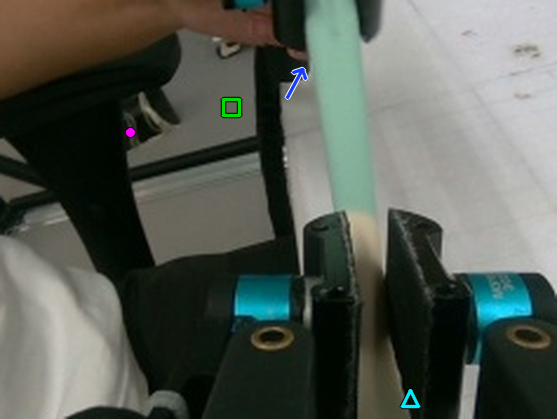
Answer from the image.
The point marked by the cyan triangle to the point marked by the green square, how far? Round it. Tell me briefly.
Close to 170 centimetres.

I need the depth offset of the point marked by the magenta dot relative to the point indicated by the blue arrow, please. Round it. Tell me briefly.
Estimated 145 centimetres.

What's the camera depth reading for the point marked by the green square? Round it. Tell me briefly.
Roughly 173 centimetres from the viewpoint.

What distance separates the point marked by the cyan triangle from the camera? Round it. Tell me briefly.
Maybe 8 centimetres.

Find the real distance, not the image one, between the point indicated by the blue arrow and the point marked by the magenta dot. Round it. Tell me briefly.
roughly 154 centimetres

